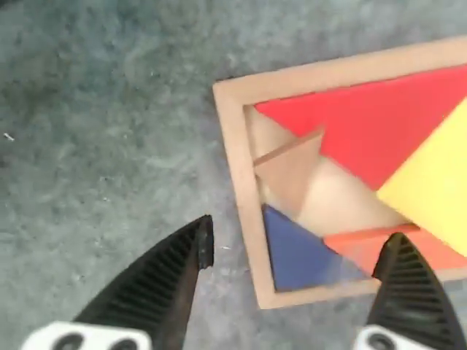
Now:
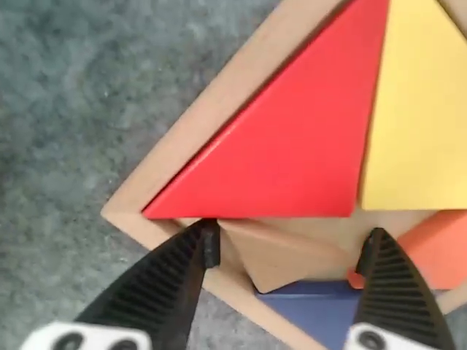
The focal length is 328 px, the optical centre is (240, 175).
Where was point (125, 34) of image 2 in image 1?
[182, 42]
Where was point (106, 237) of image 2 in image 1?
[100, 175]
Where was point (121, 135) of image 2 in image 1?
[148, 105]
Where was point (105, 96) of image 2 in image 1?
[150, 75]
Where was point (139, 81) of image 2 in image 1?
[178, 75]
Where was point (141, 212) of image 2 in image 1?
moved
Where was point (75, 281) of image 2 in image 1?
[57, 202]
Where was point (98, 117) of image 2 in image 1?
[137, 87]
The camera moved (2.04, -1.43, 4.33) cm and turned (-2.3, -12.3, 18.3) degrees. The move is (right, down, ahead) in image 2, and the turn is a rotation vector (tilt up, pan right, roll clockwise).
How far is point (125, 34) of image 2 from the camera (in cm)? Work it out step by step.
Same point in image 1: (182, 42)
Lens distortion: small
Corrected for the turn = (182, 42) rotated by (2.3, 12.3, -18.3) degrees = (211, 44)
Disparity in x = 211 - 125 = 86 px
Pixels from centre = 211 - 240 = -29 px
Depth = (focal length * move right - pixels from centre * move ahead) / disparity = (328 * 2.04 - (-29) * 4.33) / 86 = (669.12 - (-125.57)) / 86 = 794.69 / 86 = 9.2 cm
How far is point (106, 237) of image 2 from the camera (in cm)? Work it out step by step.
Same point in image 1: (100, 175)
Lens distortion: small
Corrected for the turn = (100, 175) rotated by (2.3, 12.3, -18.3) degrees = (181, 193)
Disparity in x = 181 - 106 = 75 px
Pixels from centre = 181 - 240 = -59 px
Depth = (focal length * move right - pixels from centre * move ahead) / disparity = (328 * 2.04 - (-59) * 4.33) / 75 = (669.12 - (-255.47)) / 75 = 924.59 / 75 = 12.3 cm
